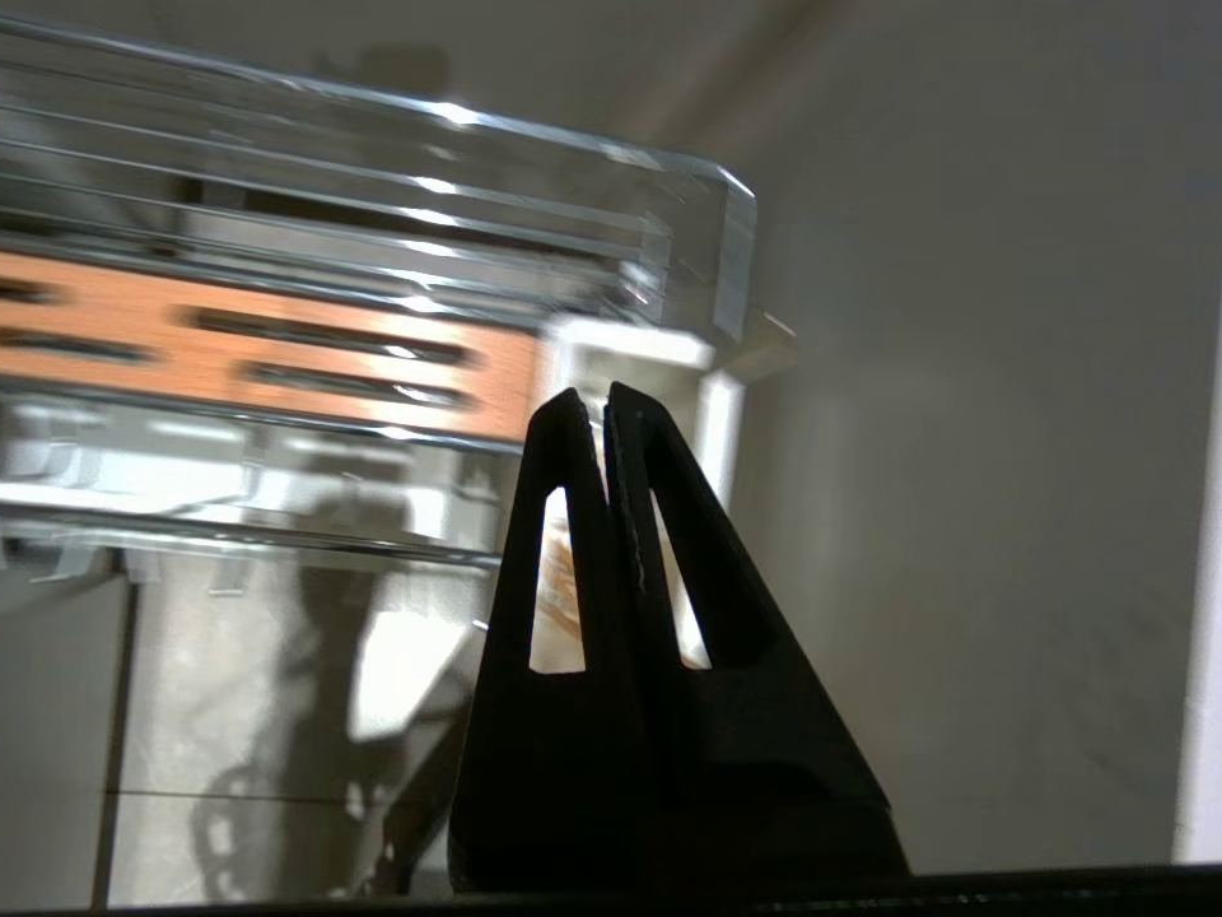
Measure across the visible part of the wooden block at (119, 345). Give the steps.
True size: about 4.7 cm
Edges: (114, 392), (129, 273)
Apparent size = sqrt((129 - 114)^2 + (392 - 273)^2) = 120 px
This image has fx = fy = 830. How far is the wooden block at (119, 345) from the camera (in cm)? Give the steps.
Distance from the camera = focal length * true size / apparent size = 830 * 4.7 / 120 = 32.5 cm
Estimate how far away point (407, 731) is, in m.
0.918
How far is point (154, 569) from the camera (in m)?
0.852
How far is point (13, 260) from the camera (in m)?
0.310
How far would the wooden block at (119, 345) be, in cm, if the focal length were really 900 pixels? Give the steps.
Distance from the camera = focal length * true size / apparent size = 900 * 4.7 / 120 = 35.2 cm
